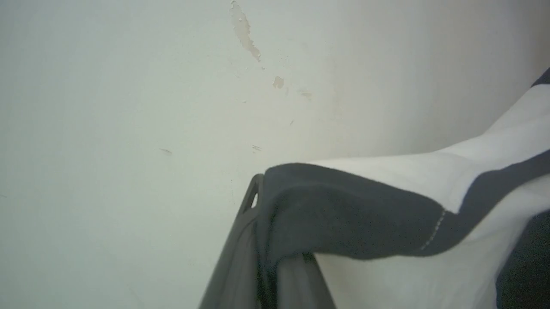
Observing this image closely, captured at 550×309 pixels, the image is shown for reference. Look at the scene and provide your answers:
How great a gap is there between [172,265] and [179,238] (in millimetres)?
49

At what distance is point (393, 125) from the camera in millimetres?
353

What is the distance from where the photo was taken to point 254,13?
0.30 m

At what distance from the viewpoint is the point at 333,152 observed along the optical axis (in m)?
0.34

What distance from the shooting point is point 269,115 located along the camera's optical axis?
311 mm

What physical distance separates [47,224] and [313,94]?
0.42 meters

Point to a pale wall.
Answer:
(129, 107)

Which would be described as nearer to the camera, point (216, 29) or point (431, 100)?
point (216, 29)

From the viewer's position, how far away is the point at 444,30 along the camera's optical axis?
0.34m

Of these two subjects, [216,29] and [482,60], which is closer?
[216,29]

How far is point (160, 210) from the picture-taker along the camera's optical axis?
292mm

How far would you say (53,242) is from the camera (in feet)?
0.90

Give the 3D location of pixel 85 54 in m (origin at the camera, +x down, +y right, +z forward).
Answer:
(-0.122, -0.243, 0.263)

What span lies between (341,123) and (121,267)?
38.9cm

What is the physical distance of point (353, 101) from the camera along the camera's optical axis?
0.32 metres

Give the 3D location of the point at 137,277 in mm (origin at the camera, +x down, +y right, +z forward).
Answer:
(193, -203, 307)

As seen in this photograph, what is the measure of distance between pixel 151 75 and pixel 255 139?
0.549 feet
